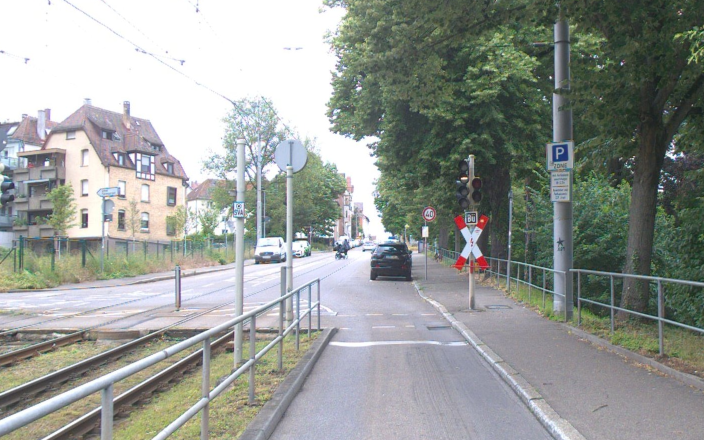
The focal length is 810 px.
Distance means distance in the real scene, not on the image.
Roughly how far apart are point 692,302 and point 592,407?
219 inches

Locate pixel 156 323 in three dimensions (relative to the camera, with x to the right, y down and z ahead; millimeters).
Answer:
(-4329, 2203, 18262)

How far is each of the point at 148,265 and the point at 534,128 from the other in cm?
2288

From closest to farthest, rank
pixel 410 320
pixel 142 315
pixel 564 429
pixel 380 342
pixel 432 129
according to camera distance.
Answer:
pixel 564 429 → pixel 380 342 → pixel 410 320 → pixel 142 315 → pixel 432 129

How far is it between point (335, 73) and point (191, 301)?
11460 millimetres

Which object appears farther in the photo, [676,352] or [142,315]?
[142,315]

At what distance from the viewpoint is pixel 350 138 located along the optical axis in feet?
103

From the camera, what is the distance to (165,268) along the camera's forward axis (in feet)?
141

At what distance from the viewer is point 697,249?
39.7ft

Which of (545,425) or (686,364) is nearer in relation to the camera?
(545,425)

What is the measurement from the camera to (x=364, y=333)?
1550cm

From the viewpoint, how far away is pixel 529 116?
101ft

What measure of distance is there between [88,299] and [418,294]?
10265 millimetres

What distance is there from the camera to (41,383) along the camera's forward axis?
11880mm

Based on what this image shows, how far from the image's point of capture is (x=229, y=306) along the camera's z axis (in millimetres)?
22204

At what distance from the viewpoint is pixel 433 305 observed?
863 inches

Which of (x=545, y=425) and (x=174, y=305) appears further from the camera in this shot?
(x=174, y=305)

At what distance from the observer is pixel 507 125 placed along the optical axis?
85.1 ft

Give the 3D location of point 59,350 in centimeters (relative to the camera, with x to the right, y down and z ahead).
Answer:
(-532, 228, 1511)

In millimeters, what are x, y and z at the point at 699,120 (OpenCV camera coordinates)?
(6186, -1688, 14025)

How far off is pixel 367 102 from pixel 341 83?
97.3 inches

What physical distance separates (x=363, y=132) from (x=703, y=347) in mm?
21330

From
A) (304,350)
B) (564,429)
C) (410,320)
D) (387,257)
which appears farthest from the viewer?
(387,257)
